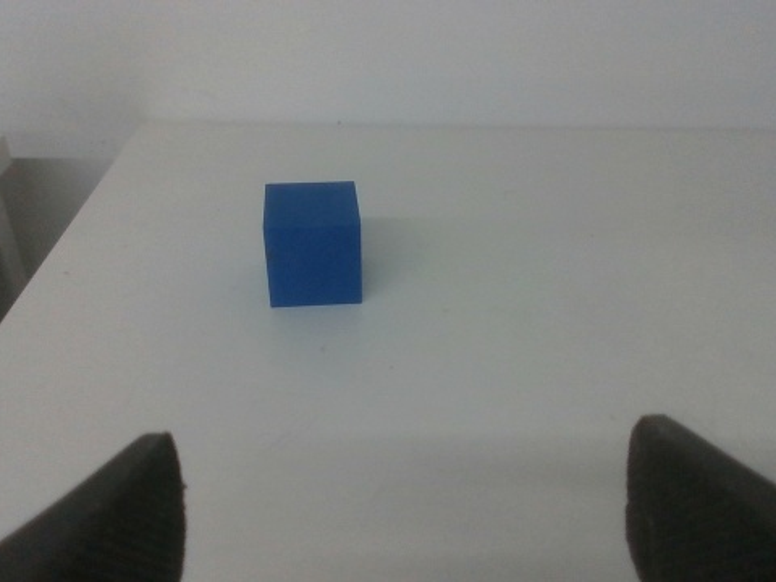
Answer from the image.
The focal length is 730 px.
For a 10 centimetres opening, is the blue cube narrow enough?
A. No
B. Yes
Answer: B
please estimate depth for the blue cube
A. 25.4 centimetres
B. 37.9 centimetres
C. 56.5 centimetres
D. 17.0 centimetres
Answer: B
